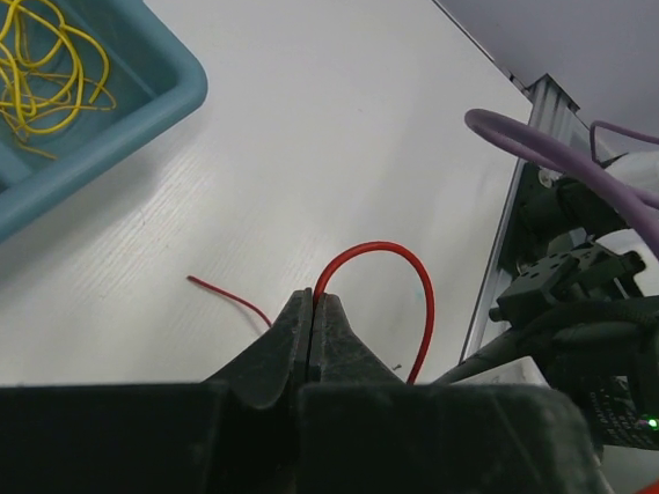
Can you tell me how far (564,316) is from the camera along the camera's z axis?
0.228 meters

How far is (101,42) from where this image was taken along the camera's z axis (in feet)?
1.102

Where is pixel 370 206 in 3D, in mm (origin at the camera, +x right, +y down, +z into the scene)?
(44, -44, 491)

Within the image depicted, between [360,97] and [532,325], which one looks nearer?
[532,325]

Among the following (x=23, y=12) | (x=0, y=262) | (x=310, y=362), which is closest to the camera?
(x=310, y=362)

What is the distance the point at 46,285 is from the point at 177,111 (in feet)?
0.500

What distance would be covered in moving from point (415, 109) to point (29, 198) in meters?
0.459

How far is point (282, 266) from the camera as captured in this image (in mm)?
415

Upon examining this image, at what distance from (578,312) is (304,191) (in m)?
0.289

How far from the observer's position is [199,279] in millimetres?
373

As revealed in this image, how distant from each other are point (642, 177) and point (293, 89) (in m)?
0.367

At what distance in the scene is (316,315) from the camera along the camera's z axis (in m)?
0.121

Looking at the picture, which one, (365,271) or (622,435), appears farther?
(365,271)

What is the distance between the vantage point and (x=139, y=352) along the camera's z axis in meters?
0.333

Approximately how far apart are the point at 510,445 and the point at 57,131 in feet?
1.287

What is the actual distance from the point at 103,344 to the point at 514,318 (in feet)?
0.919

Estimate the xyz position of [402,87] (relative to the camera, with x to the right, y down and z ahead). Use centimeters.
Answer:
(9.4, -20.6, 58.3)

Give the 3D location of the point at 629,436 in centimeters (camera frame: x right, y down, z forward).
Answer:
(12.2, 7.7, 18.0)

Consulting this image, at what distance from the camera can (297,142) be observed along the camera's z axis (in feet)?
1.535

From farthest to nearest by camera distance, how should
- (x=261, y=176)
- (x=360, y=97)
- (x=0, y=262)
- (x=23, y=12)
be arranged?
(x=360, y=97) > (x=261, y=176) > (x=23, y=12) > (x=0, y=262)

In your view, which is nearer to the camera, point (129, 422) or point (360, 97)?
point (129, 422)

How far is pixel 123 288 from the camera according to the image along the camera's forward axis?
341mm

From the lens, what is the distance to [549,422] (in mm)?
32
